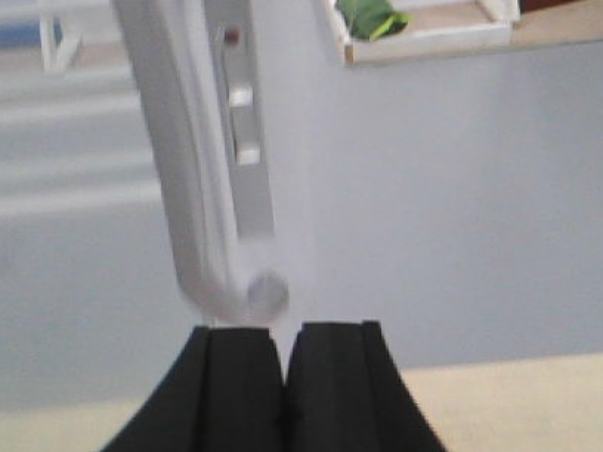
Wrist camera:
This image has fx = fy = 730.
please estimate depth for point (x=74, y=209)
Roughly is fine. approx. 0.5 metres
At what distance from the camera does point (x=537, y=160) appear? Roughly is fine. approx. 2.1 metres
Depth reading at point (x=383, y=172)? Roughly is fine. approx. 2.1 metres
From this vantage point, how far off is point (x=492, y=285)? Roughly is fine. approx. 1.7 metres
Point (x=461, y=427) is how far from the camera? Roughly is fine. approx. 1.3 metres
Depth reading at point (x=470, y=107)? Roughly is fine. approx. 2.4 metres
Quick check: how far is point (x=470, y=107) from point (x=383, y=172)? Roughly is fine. approx. 0.5 metres
